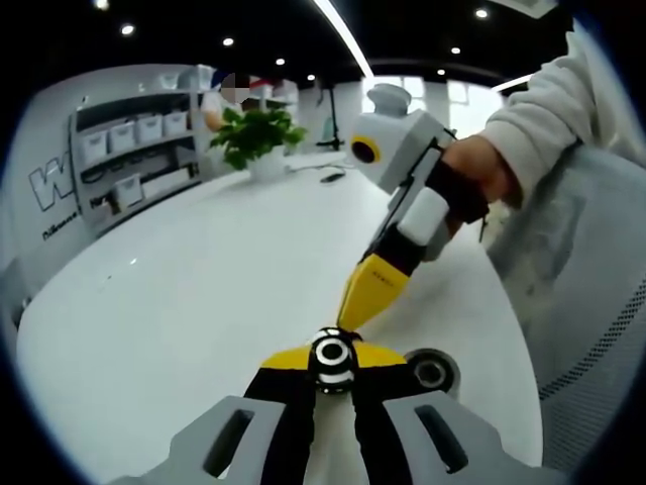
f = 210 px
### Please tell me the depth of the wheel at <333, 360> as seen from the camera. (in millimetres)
117 millimetres.

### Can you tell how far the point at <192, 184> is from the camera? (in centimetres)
206 centimetres.

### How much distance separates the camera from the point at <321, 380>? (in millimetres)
110 millimetres.

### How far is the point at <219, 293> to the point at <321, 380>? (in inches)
6 inches.

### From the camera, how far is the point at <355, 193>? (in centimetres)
49 centimetres.

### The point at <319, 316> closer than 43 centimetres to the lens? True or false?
True.

